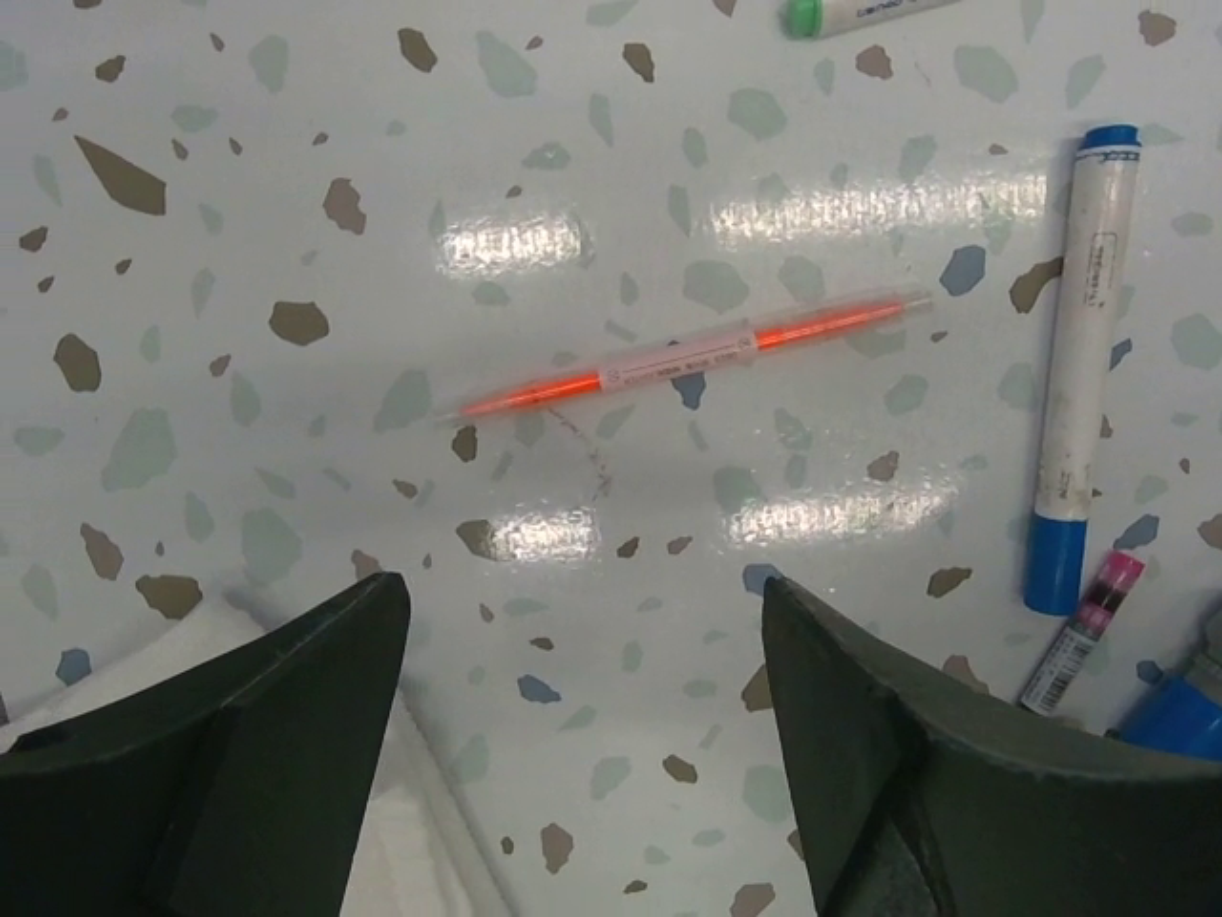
1. how long the blue-capped marker in real life
In millimeters, please. Answer in JSON.
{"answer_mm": 142}
2. Estimate the real-world distance between the orange pen near (x=697, y=356) and the white cloth near (x=430, y=841). In millimeters, please. Answer in JSON.
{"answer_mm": 179}
